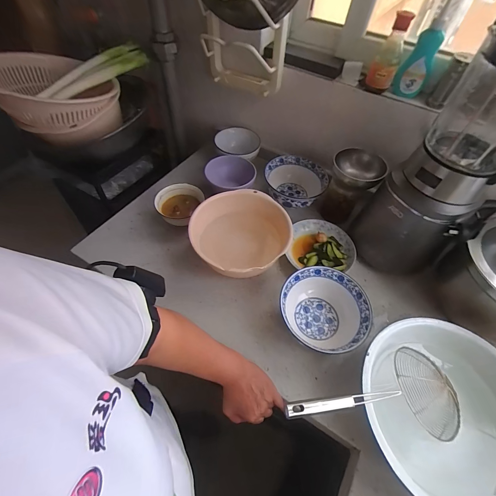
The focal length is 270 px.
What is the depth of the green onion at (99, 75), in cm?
68.7
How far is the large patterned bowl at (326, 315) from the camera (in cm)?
54.4
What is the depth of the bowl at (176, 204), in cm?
69.4
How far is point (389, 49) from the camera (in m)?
0.533
